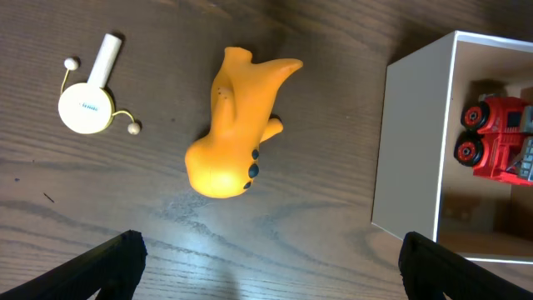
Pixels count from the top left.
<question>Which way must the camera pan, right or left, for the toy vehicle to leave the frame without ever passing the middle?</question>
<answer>Left</answer>
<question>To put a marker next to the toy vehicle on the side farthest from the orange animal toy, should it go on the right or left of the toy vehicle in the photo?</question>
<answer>Right</answer>
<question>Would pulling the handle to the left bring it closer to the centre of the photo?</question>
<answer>No</answer>
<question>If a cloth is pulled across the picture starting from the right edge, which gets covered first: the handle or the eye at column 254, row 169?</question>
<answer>The eye</answer>
